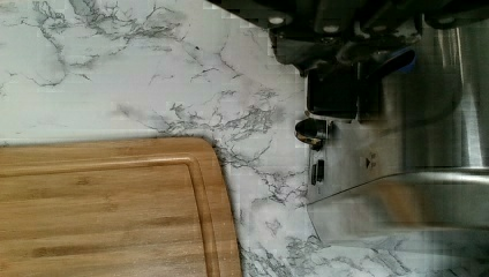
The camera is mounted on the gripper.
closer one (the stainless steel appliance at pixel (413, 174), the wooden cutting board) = the stainless steel appliance
